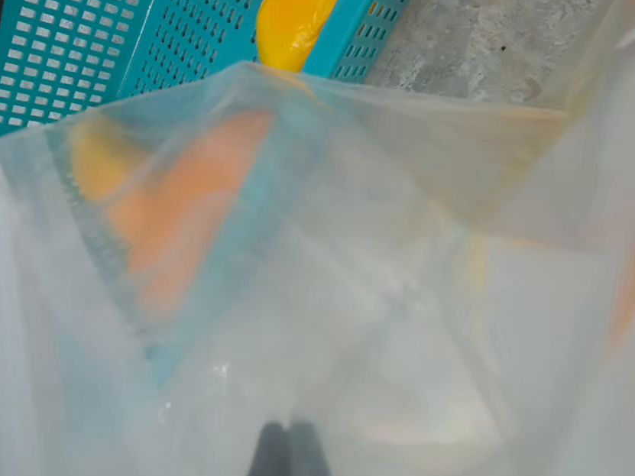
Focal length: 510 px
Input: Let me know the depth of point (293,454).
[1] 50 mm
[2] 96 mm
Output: 2
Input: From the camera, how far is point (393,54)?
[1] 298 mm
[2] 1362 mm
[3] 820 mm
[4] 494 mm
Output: 1
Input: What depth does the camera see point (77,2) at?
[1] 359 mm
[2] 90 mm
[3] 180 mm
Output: 1
